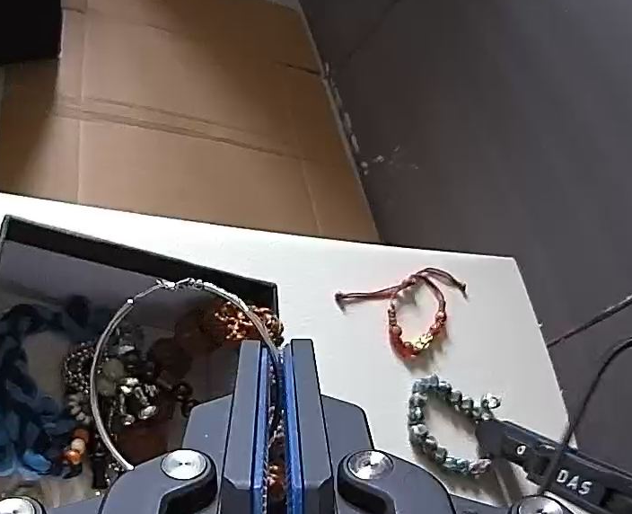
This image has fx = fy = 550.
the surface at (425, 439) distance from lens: 29.0 cm
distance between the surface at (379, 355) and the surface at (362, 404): 3.3 cm
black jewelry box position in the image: (17, 235)
